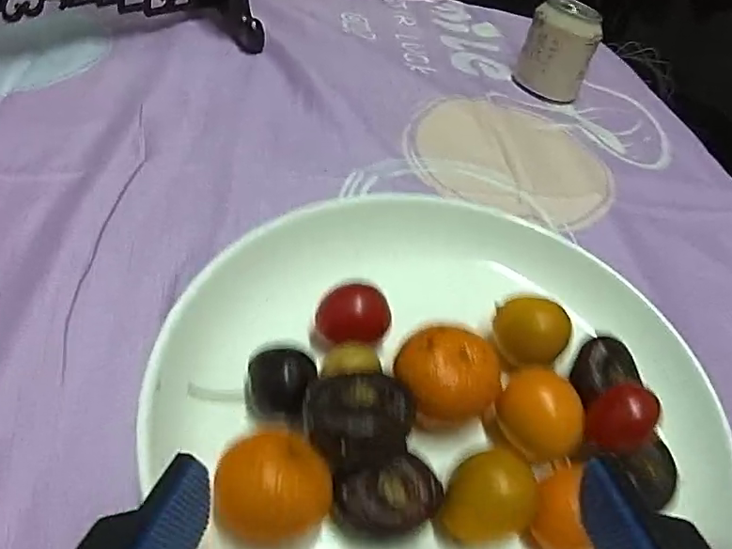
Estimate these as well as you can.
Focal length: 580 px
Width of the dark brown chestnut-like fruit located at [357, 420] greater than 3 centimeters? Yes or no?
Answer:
yes
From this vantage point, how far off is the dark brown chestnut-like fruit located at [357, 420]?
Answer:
The dark brown chestnut-like fruit located at [357, 420] appears at a camera distance of 20.0 centimeters.
